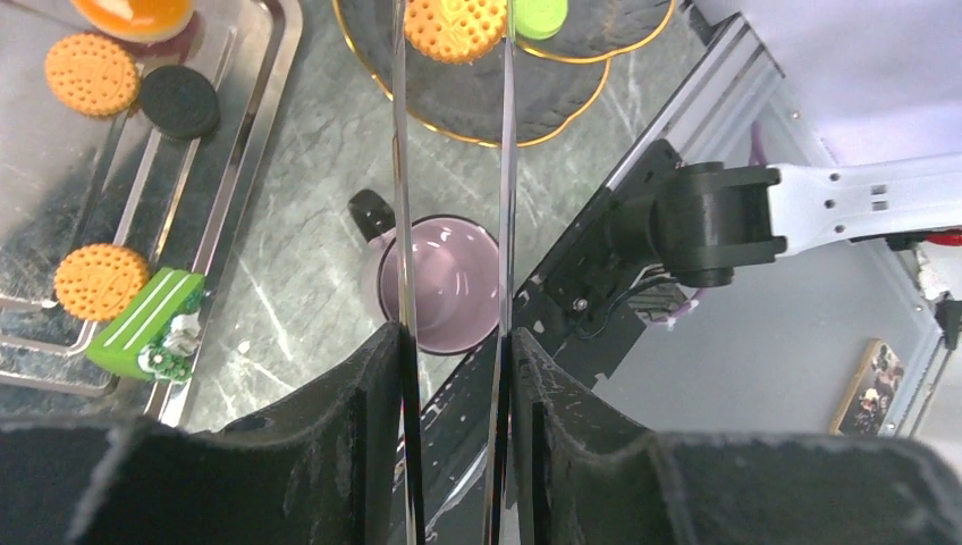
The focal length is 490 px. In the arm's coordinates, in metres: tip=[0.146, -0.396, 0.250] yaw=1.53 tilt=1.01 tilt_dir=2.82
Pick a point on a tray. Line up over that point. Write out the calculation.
Tray: pixel (104, 182)
Spot straight below the gripper: (344, 316)
Gap right in the picture ≈ -0.154 m
Gap up in the picture ≈ 0.087 m
Picture right, in the arm's axes = (cos(yaw), sin(yaw)) = (cos(1.53), sin(1.53)) = (0.041, 0.999)
Picture up, in the arm's axes = (-sin(yaw), cos(yaw)) = (-0.999, 0.041)
Move = gap right × picture right + gap up × picture up = -0.154 × (0.041, 0.999) + 0.087 × (-0.999, 0.041) = (-0.093, -0.150) m
New position = tip + move = (0.146, -0.396) + (-0.093, -0.150) = (0.053, -0.546) m
Distance to move = √((-0.093)² + (-0.150)²) = 0.176 m
Already lined up (within 0.02 m)? 0.176 ≥ 0.02, so no
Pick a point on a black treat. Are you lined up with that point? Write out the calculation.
Black treat: pixel (178, 95)
Spot straight below the gripper: (344, 316)
Gap right in the picture ≈ -0.113 m
Gap up in the picture ≈ 0.145 m
Picture right, in the arm's axes = (cos(yaw), sin(yaw)) = (cos(1.53), sin(1.53)) = (0.041, 0.999)
Picture up, in the arm's axes = (-sin(yaw), cos(yaw)) = (-0.999, 0.041)
Move = gap right × picture right + gap up × picture up = -0.113 × (0.041, 0.999) + 0.145 × (-0.999, 0.041) = (-0.149, -0.107) m
New position = tip + move = (0.146, -0.396) + (-0.149, -0.107) = (-0.003, -0.503) m
Distance to move = √((-0.149)² + (-0.107)²) = 0.183 m
Lined up (within 0.02 m)? 0.183 ≥ 0.02, so no
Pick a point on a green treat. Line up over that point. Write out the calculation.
Green treat: pixel (138, 326)
Spot straight below the gripper: (344, 316)
Gap right in the picture ≈ -0.124 m
Gap up in the picture ≈ -0.005 m
Picture right, in the arm's axes = (cos(yaw), sin(yaw)) = (cos(1.53), sin(1.53)) = (0.041, 0.999)
Picture up, in the arm's axes = (-sin(yaw), cos(yaw)) = (-0.999, 0.041)
Move = gap right × picture right + gap up × picture up = -0.124 × (0.041, 0.999) + (-0.005) × (-0.999, 0.041) = (0.000, -0.124) m
New position = tip + move = (0.146, -0.396) + (0.000, -0.124) = (0.146, -0.520) m
Distance to move = √(0.000² + (-0.124)²) = 0.124 m
Already lined up (within 0.02 m)? 0.124 ≥ 0.02, so no
